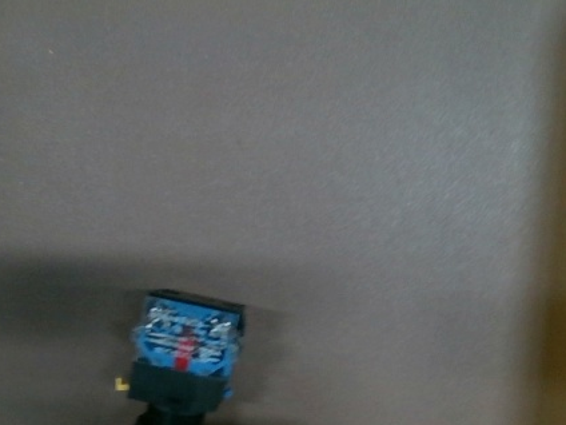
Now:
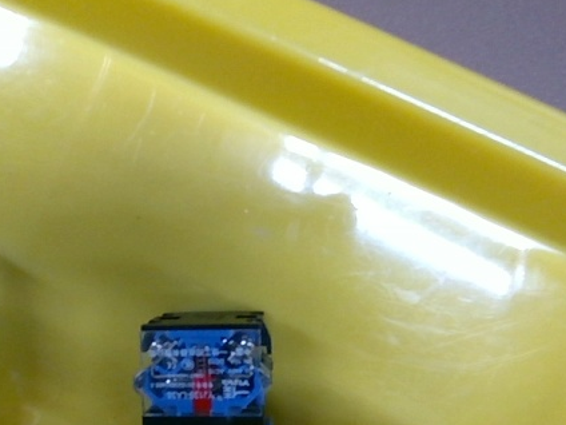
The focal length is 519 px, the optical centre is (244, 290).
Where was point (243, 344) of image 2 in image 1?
moved
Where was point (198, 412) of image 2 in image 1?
moved
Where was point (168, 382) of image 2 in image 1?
moved
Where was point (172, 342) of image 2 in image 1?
moved
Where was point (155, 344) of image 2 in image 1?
moved
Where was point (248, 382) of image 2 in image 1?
moved
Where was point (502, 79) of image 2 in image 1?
out of view
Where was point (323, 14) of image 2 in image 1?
out of view
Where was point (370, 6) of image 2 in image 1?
out of view
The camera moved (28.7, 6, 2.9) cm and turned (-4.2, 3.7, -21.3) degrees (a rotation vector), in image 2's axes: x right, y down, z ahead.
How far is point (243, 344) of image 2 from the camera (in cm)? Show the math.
Match in image 1: it moved, so can't triangulate
Estimated depth ≈ 13.5 cm
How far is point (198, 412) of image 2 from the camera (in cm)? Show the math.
Match in image 1: it moved, so can't triangulate
Estimated depth ≈ 13.6 cm
